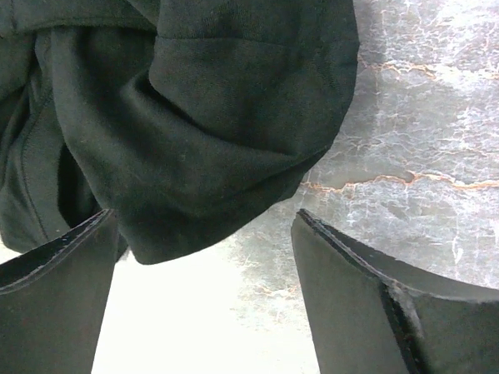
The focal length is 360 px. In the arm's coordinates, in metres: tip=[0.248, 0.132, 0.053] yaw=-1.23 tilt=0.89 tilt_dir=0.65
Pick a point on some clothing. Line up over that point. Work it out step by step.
Clothing: at (140, 95)
Spot straight below the gripper: (207, 214)
Offset right in the picture ≈ -0.025 m
Offset up in the picture ≈ 0.050 m
Picture right, in the arm's axes = (cos(yaw), sin(yaw)) = (cos(-1.23), sin(-1.23)) = (0.334, -0.942)
Picture up, in the arm's axes = (-sin(yaw), cos(yaw)) = (0.942, 0.334)
Move = offset right × picture right + offset up × picture up = -0.025 × (0.334, -0.942) + 0.050 × (0.942, 0.334) = (0.039, 0.040) m
New position = tip + move = (0.248, 0.132) + (0.039, 0.040) = (0.287, 0.172) m
Distance to move = √(0.039² + 0.040²) = 0.056 m
Lined up already (within 0.02 m)? 0.056 ≥ 0.02, so no
